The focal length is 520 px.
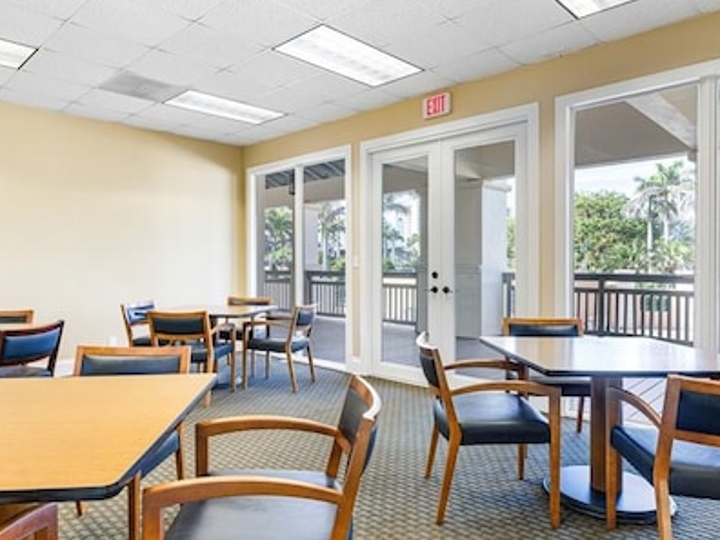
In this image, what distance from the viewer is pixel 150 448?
122cm

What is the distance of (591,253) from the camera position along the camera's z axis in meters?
4.09

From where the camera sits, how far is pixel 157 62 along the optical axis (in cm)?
404

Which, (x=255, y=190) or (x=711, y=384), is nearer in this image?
(x=711, y=384)

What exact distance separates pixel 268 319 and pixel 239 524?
3.93 m

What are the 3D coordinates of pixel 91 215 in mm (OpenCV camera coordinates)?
(-2875, -582, 5453)

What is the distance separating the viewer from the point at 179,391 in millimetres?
1742

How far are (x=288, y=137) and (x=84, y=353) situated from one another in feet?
14.8

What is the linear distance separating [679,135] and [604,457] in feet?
7.95

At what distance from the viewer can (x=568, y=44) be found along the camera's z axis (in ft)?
12.6

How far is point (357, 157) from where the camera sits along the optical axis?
18.0 feet

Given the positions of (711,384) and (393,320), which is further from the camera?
(393,320)

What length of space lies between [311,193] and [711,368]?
15.5 ft

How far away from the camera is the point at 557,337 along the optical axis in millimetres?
3254

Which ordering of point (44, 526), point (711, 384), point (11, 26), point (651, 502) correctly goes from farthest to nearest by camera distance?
point (11, 26) > point (651, 502) > point (711, 384) > point (44, 526)

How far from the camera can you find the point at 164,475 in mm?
2822

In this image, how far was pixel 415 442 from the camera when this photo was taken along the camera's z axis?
3.40 m

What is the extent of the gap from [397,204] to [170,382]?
379 cm

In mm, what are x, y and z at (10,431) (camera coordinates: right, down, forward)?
(-914, 422, 1311)

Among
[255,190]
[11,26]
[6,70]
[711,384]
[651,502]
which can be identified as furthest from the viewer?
[255,190]

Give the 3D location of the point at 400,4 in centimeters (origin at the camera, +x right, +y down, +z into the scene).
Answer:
(24, -162, 322)

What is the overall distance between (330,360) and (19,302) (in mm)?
3261
